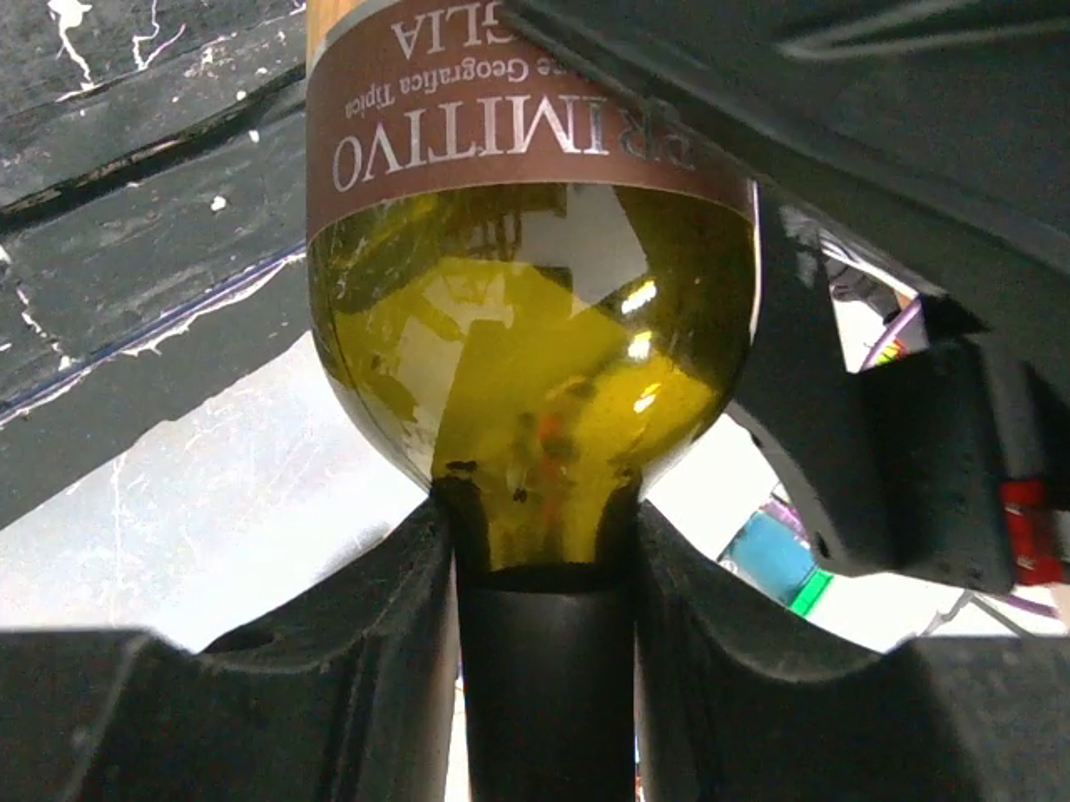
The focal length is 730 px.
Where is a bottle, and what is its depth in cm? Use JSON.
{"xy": [534, 254], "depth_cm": 9.0}
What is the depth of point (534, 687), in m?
0.101
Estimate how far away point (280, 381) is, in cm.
37.5
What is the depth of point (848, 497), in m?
0.170
